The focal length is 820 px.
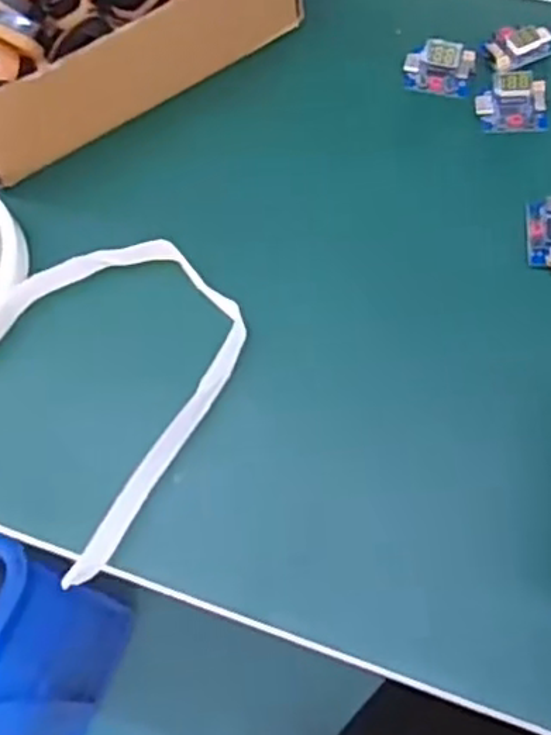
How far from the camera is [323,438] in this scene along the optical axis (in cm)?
37.7

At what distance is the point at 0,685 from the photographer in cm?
71.9

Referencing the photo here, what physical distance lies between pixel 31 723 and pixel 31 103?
0.640 meters

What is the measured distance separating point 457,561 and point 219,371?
0.136 meters

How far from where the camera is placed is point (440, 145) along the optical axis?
1.146 ft

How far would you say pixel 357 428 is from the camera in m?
0.372

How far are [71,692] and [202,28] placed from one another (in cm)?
72.0

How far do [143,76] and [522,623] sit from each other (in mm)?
283

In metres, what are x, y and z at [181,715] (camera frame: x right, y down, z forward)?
(-0.101, 0.380, 0.970)

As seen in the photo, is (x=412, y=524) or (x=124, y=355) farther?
(x=412, y=524)

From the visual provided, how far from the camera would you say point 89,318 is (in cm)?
34.0

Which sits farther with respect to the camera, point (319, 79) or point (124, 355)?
point (319, 79)

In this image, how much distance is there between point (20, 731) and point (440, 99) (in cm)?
68.0

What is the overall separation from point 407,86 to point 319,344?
0.123 metres

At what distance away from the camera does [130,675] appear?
0.967 metres

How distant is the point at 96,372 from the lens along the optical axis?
0.335 meters

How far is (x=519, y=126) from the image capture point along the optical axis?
1.124ft

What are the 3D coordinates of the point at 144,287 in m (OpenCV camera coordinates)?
(-0.053, -0.033, 0.337)

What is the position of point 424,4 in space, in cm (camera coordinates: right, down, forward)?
(7.1, -17.2, 37.1)

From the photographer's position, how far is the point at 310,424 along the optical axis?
378 mm
